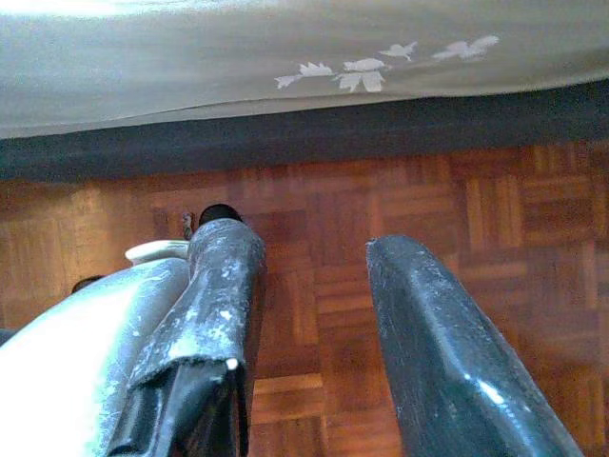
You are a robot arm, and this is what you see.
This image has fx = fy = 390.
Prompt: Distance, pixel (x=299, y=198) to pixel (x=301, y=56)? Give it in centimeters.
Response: roughly 39.5 cm

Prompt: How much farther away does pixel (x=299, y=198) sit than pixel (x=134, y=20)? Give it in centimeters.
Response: Roughly 44.3 cm farther from the camera.

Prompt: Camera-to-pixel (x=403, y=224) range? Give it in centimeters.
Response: Around 69.9 cm.

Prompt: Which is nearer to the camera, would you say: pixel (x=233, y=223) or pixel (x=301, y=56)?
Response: It's pixel (x=233, y=223).

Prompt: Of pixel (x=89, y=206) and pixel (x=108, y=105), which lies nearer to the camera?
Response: That's pixel (x=108, y=105).

